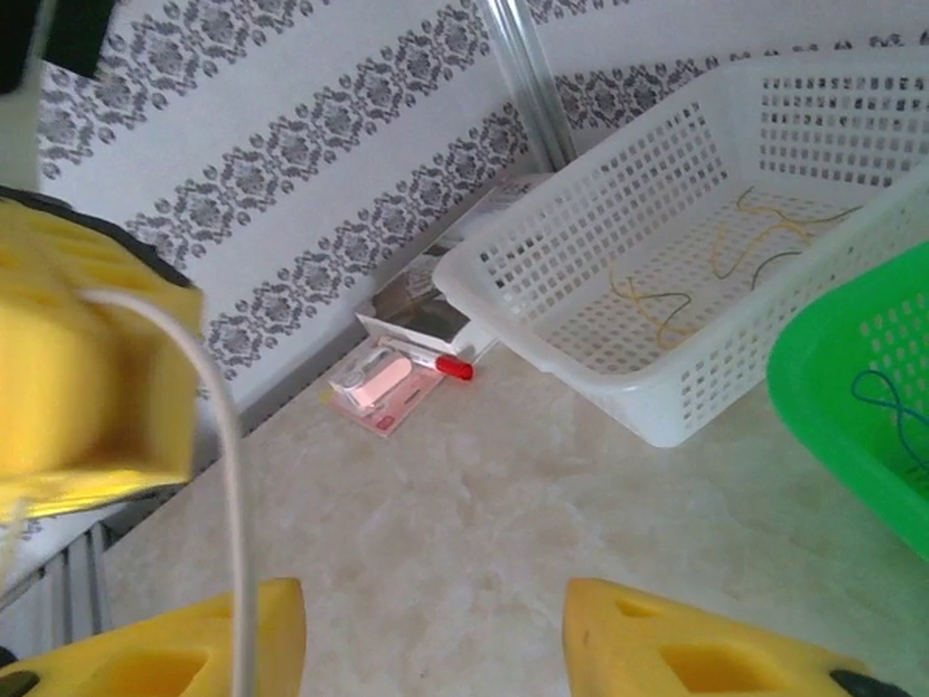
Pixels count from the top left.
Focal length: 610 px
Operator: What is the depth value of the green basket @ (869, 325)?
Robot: About 30.0 centimetres
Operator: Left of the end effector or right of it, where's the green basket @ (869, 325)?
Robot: Right
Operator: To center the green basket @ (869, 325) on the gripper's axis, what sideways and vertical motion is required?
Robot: 21.7 centimetres to the right, then 3.4 centimetres down
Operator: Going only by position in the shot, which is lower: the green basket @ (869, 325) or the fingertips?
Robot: The fingertips
